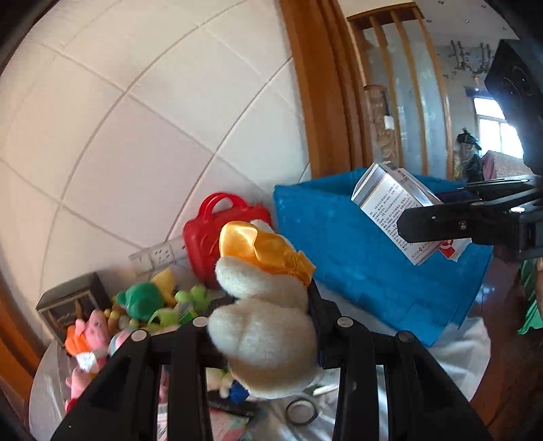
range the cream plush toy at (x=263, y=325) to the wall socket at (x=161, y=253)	70.5 cm
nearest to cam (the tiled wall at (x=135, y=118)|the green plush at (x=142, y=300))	The green plush
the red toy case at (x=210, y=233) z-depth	60.9 cm
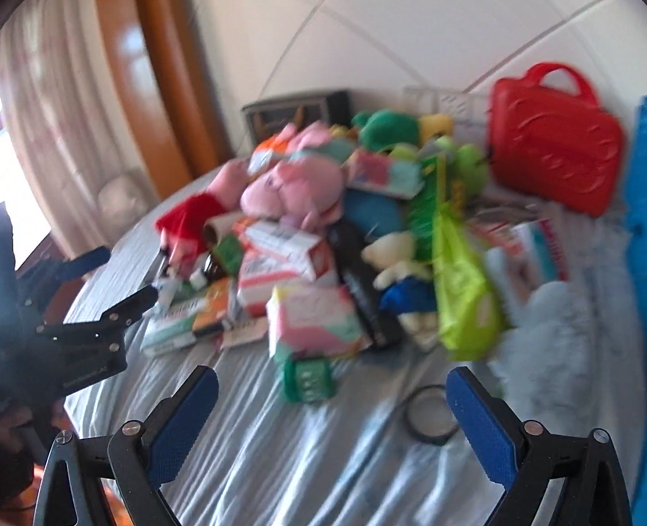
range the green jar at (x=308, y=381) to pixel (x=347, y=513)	12.7 cm
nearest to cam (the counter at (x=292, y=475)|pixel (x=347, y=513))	Pixel (x=347, y=513)
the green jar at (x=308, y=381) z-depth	23.3 cm
